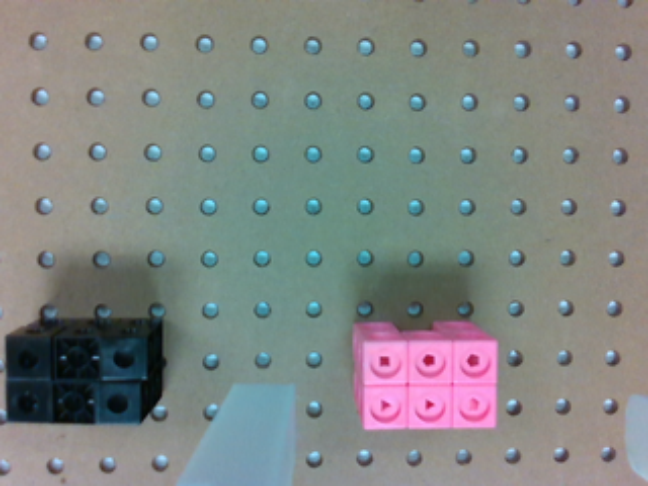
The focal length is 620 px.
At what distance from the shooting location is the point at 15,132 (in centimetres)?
29.1

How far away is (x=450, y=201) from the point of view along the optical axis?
306mm

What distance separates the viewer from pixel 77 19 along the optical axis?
0.289 metres

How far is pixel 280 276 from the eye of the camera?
304 mm

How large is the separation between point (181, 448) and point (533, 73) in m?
0.251

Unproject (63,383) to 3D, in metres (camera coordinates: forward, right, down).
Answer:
(0.265, -0.111, 0.060)

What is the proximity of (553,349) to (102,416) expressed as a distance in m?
0.217

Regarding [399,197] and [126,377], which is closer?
[126,377]

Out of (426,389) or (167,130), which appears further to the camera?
(167,130)

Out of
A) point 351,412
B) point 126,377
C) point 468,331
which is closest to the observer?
point 126,377

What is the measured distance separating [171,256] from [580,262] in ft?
0.663

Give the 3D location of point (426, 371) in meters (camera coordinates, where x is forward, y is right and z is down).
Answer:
(0.272, 0.044, 0.057)

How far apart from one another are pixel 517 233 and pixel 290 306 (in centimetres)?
11.8

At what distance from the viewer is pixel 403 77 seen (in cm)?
30.0

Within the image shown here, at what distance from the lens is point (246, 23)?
29.3 cm

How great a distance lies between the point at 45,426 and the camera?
11.90 inches

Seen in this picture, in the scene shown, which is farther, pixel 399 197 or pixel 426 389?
pixel 399 197

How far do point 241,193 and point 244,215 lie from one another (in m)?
0.011

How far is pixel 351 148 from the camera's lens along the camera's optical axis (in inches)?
11.84

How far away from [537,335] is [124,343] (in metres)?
0.198

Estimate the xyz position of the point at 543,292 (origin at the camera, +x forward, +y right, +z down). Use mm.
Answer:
(313, 109, 26)

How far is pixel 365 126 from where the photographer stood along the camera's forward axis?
11.82 inches

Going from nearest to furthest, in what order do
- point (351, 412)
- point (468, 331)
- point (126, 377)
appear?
1. point (126, 377)
2. point (468, 331)
3. point (351, 412)
